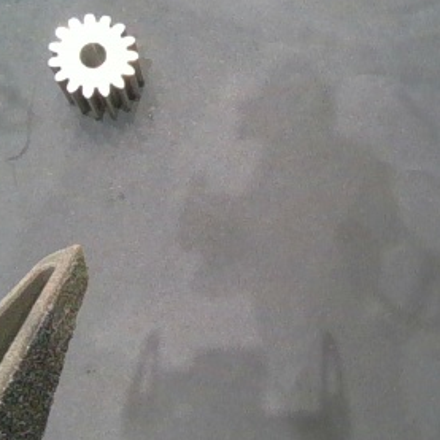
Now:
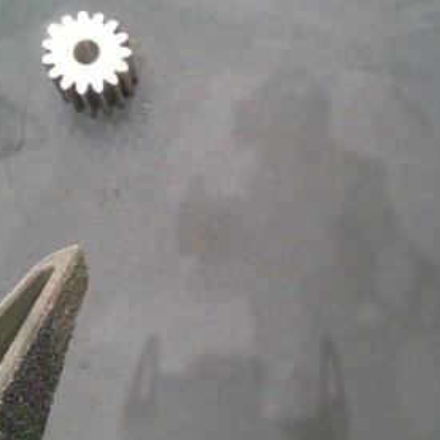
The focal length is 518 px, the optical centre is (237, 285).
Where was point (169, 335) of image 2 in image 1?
[173, 341]
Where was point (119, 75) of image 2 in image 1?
[126, 79]
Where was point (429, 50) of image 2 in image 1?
[438, 55]
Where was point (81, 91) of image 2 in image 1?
[88, 94]
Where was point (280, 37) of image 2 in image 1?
[288, 40]
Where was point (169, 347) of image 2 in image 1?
[173, 352]
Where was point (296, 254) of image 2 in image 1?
[301, 261]
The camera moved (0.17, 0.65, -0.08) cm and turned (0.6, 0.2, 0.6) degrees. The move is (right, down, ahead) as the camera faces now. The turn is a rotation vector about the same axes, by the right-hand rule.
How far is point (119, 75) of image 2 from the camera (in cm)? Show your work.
Same point in image 1: (126, 79)
Lens distortion: small
Corrected for the turn = (126, 79) rotated by (-0.6, -0.2, -0.6) degrees = (122, 86)
Shift in y = 86 − 75 = 11 px
Pixels from centre = 86 − 285 = -199 px
Depth = (focal length × move down − pixels from centre × move ahead) ÷ shift = (518 × 0.65 − (-199) × (-0.08)) ÷ 11 = (336.7 − 15.92) ÷ 11 = 320.78 ÷ 11 = 29.2 cm
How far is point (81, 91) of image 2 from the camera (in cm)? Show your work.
Same point in image 1: (88, 94)
Lens distortion: small
Corrected for the turn = (88, 94) rotated by (-0.6, -0.2, -0.6) degrees = (85, 102)
Shift in y = 102 − 91 = 11 px
Pixels from centre = 102 − 285 = -183 px
Depth = (focal length × move down − pixels from centre × move ahead) ÷ shift = (518 × 0.65 − (-183) × (-0.08)) ÷ 11 = (336.7 − 14.64) ÷ 11 = 322.06 ÷ 11 = 29.3 cm
